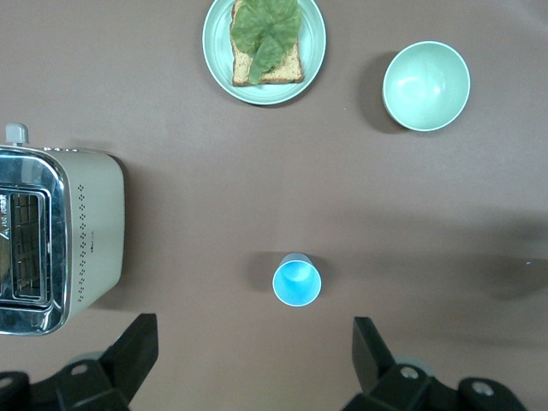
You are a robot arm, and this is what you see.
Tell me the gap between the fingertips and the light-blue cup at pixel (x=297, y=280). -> 0.440m
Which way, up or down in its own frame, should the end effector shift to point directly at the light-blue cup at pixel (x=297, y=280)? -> down
